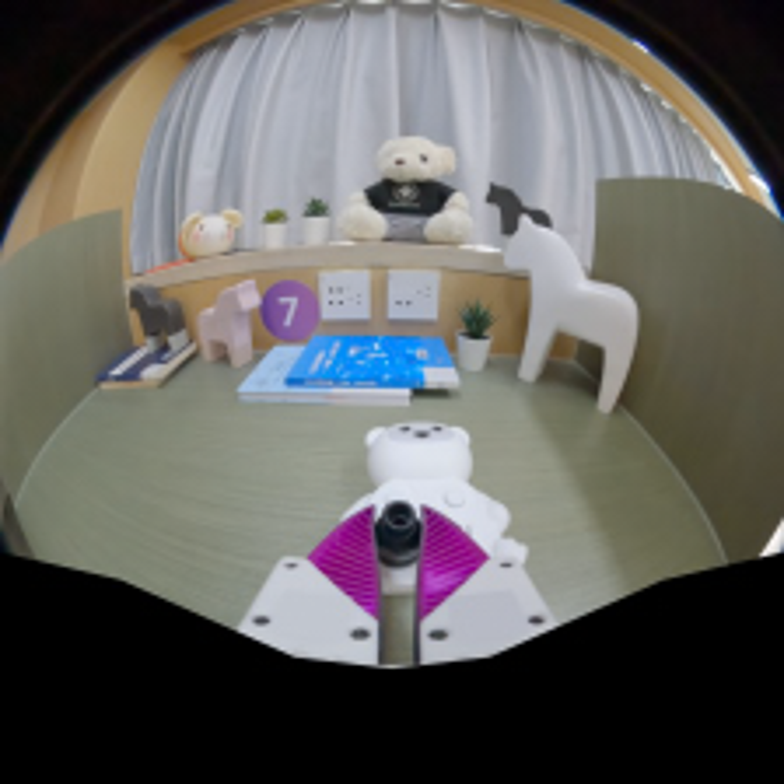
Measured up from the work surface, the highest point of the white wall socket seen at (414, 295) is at 0.14 m.
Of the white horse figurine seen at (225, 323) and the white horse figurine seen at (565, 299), the white horse figurine seen at (225, 323) is less tall.
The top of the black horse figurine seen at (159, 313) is 0.16 m above the work surface.
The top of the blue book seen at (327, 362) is 0.03 m above the work surface.
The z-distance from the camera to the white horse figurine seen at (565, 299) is 0.37 m.
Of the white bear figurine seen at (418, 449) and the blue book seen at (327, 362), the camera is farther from the blue book.
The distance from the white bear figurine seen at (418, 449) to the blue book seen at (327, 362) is 0.26 m.
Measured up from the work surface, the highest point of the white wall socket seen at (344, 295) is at 0.14 m.
